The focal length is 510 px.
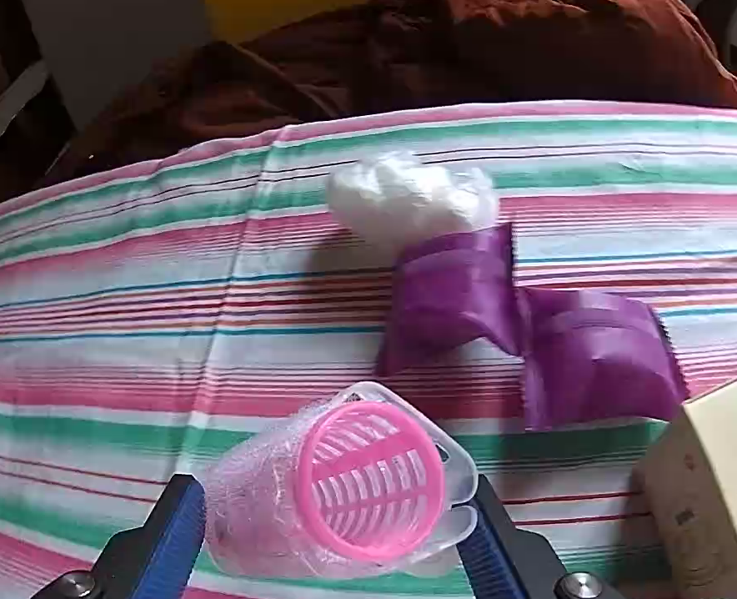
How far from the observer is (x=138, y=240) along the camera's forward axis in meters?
0.279

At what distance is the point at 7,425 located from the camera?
21.8 centimetres

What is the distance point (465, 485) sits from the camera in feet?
0.337

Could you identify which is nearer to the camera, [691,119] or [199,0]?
[691,119]

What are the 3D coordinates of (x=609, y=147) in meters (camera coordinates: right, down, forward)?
(0.131, -0.084, 0.249)

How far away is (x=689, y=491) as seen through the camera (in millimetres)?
118

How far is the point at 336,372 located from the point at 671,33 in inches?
11.93

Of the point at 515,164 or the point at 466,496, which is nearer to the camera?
the point at 466,496

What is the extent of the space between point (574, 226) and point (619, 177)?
0.046 meters

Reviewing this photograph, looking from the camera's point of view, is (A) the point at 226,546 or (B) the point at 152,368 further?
(B) the point at 152,368

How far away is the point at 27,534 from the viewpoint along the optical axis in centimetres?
17.6

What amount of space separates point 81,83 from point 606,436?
1.018 m

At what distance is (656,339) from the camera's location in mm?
161

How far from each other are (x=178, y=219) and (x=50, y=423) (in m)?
0.135

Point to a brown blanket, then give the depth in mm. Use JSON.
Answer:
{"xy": [506, 32], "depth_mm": 373}

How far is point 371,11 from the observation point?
2.031 ft

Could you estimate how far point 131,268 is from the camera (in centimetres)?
26.5

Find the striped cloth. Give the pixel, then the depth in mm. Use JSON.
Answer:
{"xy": [172, 332], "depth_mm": 230}

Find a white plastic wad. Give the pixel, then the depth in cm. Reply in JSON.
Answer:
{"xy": [406, 198], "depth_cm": 20.3}

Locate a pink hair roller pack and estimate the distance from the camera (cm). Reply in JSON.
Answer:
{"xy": [339, 499], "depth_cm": 9.9}

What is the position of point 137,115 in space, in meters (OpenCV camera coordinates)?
(-0.256, -0.214, 0.512)
